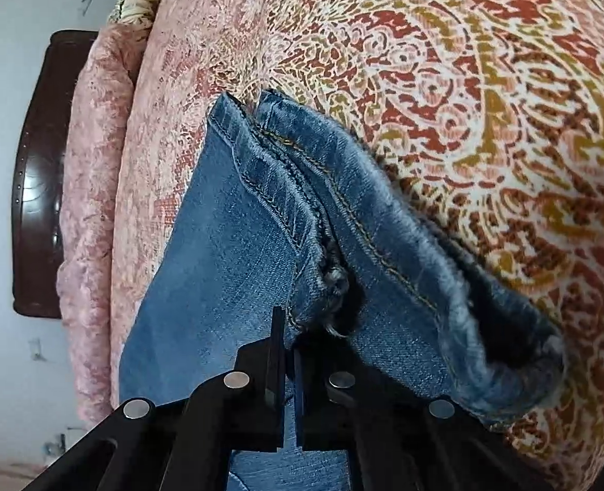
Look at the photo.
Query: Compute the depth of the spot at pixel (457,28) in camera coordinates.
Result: The depth is 80 mm.
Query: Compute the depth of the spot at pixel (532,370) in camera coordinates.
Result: The depth is 69 mm.
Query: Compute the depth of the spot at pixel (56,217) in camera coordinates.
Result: The depth is 1489 mm.
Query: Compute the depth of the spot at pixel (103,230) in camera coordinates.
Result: The depth is 762 mm.
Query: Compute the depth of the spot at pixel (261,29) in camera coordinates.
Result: The depth is 173 mm.
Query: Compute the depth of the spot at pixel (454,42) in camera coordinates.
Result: The depth is 82 mm.
